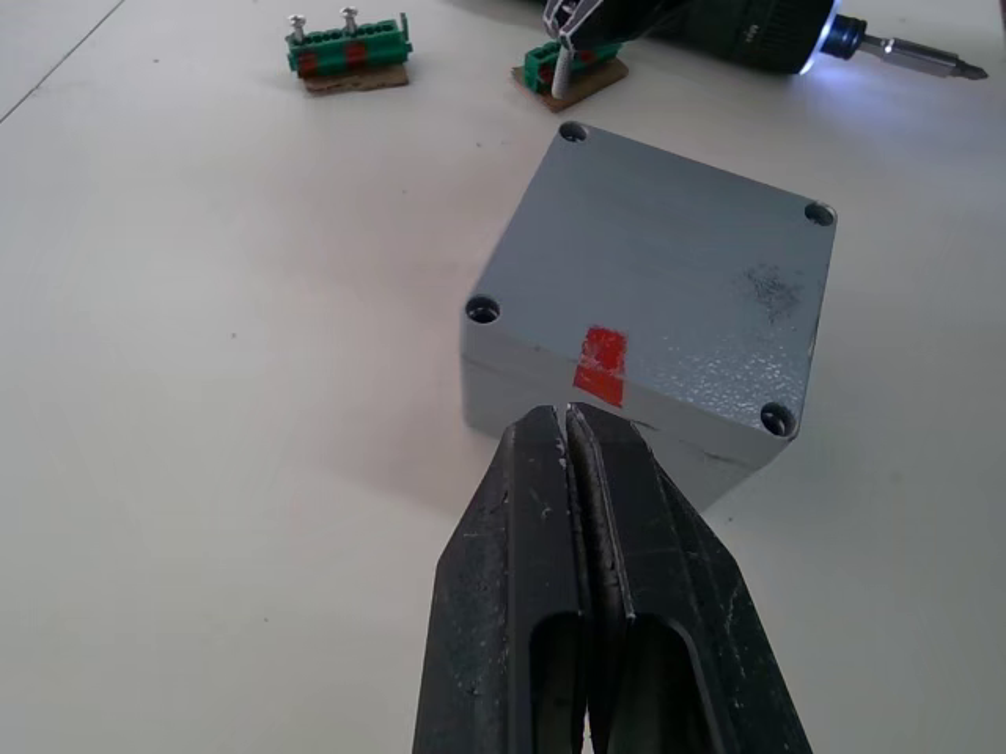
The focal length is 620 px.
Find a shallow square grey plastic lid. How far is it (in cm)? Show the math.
Location: (657, 247)
Opposite edges: (509, 225), (816, 327)
Size in pixels = sqrt((816 - 509)^2 + (327 - 225)^2) = 324 px
Real size ≈ 7.2 cm
Depth = focal length * real size / size in pixels = 620 * 7.2 / 324 = 13.8 cm
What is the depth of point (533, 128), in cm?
24.2
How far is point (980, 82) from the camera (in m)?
0.266
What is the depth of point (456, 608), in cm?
6.2
